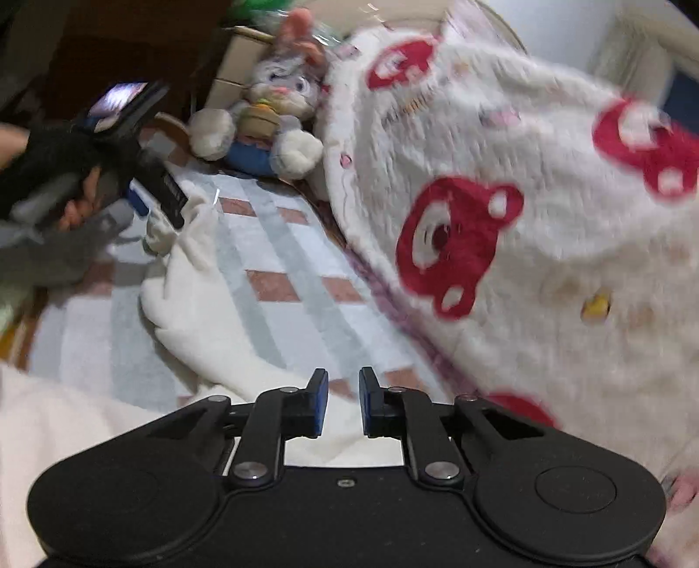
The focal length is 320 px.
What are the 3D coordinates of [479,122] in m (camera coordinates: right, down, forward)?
(0.228, -0.303, 0.460)

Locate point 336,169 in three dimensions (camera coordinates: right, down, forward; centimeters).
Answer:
(-2.3, -30.3, 71.3)

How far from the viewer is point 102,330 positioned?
270 mm

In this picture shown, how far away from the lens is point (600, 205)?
0.31 meters

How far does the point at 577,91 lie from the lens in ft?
1.11

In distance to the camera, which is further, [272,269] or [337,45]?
[337,45]

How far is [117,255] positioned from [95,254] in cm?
3.4

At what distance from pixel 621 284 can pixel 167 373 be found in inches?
20.68

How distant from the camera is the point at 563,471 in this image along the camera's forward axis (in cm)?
4.8

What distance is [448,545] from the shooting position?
0.124 ft

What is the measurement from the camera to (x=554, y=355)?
356mm

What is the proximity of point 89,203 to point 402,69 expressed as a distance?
71.2cm

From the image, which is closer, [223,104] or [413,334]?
[413,334]

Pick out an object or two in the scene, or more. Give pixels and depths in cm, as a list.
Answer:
- plush rabbit (271, 114): 63.9 cm

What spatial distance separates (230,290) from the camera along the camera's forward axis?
420 millimetres

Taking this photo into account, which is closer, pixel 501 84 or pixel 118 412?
pixel 118 412

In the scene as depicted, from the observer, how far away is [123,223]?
0.39 m

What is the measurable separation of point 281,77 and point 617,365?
865 millimetres
